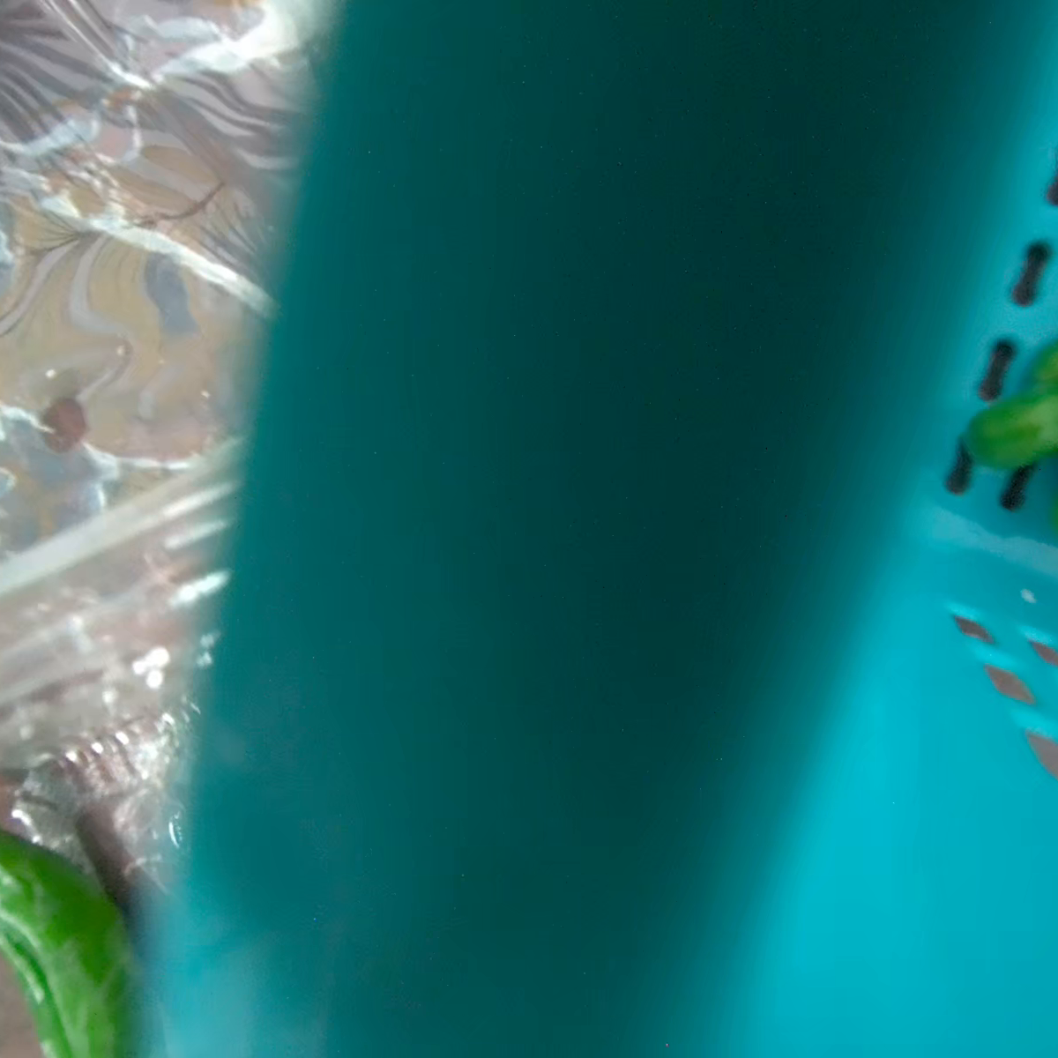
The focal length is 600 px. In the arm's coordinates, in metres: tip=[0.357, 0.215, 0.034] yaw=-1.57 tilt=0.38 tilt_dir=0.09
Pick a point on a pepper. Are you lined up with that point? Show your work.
Pepper: pixel (41, 909)
Where the gripper would land: (602, 784)
Offset right in the image ≈ -0.104 m
Offset up in the image ≈ -0.020 m
Image right, in the arm's axes = (cos(yaw), sin(yaw)) = (cos(-1.57), sin(-1.57)) = (0.001, -1.000)
Image up, in the arm's axes = (-sin(yaw), cos(yaw)) = (1.000, 0.001)
Move = offset right × image right + offset up × image up = -0.104 × (0.001, -1.000) + (-0.020) × (1.000, 0.001) = (-0.020, 0.104) m
Target = tip + move = (0.357, 0.215) + (-0.020, 0.104) = (0.337, 0.319) m
Length of the move = √((-0.020)² + 0.104²) = 0.106 m
Lined up (within 0.02 m)? 0.106 ≥ 0.02, so no
